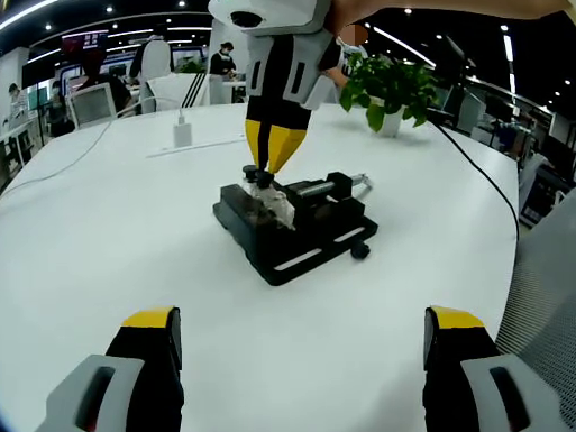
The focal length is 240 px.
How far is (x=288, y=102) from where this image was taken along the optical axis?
0.174m

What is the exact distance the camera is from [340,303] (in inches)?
7.12

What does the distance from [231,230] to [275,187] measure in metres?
0.062

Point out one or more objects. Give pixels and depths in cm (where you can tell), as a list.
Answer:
- white charger (183, 129): 43.4 cm
- dark metal vise (292, 232): 21.7 cm
- dark rubber stopper (258, 178): 21.9 cm
- clear glass vial (270, 202)

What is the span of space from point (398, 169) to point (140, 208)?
0.477m

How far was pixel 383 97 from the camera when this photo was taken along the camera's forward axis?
0.630 meters

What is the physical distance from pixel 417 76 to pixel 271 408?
82.9 centimetres

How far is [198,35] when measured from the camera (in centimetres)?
442.6

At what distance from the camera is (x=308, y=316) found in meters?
0.169

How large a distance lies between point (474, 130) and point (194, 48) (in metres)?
6.628

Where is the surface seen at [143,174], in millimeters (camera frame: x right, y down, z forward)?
(-247, -69, 347)

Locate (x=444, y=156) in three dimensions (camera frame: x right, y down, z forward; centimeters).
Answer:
(52.2, -19.9, 65.6)

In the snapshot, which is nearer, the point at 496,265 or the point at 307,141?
the point at 496,265

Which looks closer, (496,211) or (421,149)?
(496,211)

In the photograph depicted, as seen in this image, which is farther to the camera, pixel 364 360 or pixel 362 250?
pixel 362 250

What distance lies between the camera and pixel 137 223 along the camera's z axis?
24.0 cm

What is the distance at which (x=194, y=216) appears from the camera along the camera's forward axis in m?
0.264

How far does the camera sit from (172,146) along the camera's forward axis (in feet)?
1.542
